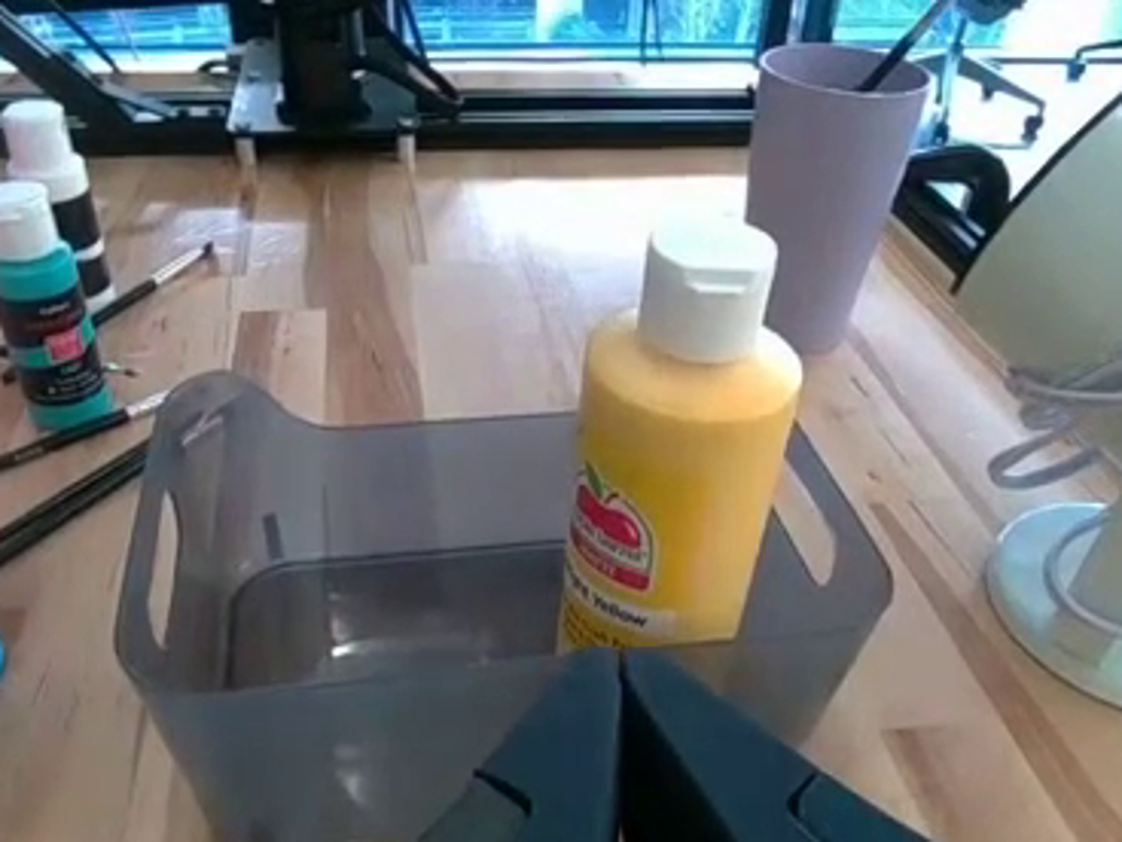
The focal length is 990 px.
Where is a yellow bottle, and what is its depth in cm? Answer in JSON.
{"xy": [675, 468], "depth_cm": 21.7}
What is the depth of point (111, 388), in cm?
45.2
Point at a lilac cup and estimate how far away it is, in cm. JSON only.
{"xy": [836, 147], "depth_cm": 43.5}
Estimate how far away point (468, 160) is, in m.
0.685
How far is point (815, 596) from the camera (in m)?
0.295
